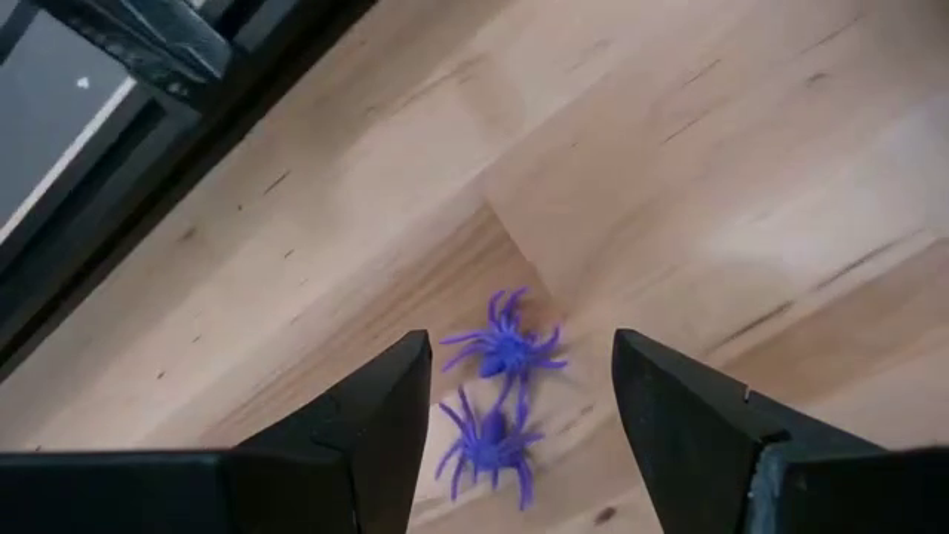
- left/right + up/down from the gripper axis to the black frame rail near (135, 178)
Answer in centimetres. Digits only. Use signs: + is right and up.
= -11.2, 3.1
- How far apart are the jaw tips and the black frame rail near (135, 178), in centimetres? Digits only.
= 12.4
